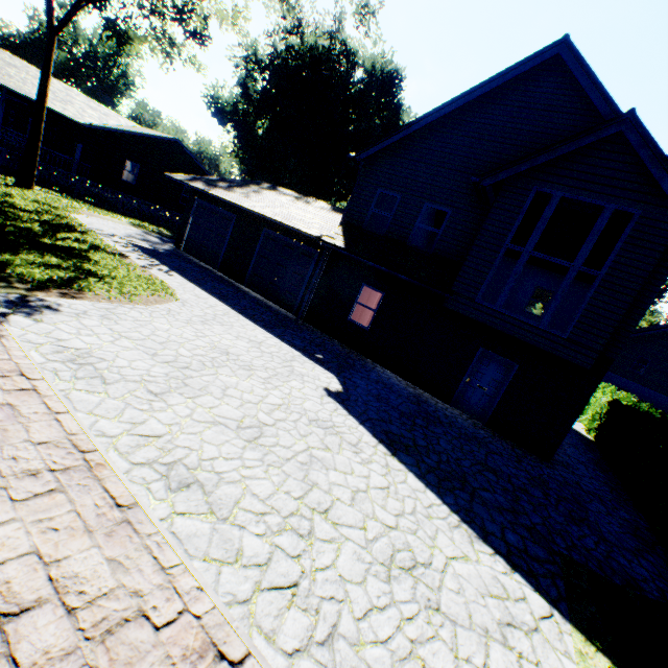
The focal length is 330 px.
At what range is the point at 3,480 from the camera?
3.04m

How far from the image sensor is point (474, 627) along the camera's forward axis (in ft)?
12.0

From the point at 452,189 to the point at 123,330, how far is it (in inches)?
426

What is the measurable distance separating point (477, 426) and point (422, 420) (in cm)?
270

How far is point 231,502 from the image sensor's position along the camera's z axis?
153 inches

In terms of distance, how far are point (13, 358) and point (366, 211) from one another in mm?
11484

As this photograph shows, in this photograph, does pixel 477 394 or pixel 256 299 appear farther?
pixel 256 299

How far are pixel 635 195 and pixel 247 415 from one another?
34.3 feet

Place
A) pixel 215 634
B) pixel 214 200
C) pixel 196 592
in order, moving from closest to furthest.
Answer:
1. pixel 215 634
2. pixel 196 592
3. pixel 214 200

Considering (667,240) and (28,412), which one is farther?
(667,240)

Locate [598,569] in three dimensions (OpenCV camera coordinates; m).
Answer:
(4.53, 4.03, 5.72)

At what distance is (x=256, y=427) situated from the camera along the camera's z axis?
5.53 m

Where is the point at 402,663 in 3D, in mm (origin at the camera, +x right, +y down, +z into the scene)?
(614, 2958, 3000)

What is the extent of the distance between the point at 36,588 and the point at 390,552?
11.4ft

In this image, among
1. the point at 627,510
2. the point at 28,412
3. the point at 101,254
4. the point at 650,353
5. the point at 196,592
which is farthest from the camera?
the point at 650,353

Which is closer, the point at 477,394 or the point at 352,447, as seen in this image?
the point at 352,447

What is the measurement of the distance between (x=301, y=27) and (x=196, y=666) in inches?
1764

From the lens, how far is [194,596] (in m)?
2.82

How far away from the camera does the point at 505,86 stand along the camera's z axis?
10766 millimetres

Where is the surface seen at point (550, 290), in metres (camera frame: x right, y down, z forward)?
(12.02, -2.40, 18.53)

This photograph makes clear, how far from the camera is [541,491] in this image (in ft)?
25.8

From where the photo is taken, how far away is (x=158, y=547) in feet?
10.1

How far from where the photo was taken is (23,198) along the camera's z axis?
569 inches
